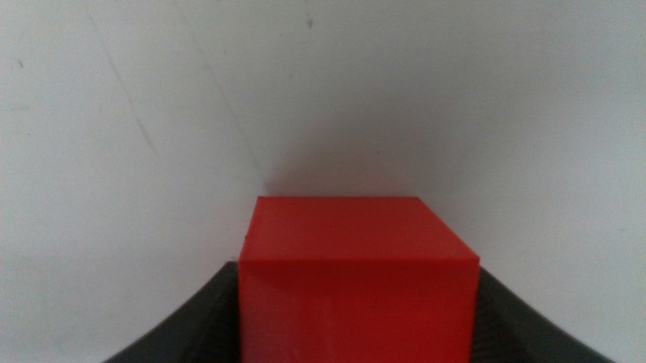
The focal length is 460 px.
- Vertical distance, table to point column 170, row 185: 0.000 m
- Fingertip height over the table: 0.030 m
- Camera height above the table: 0.137 m
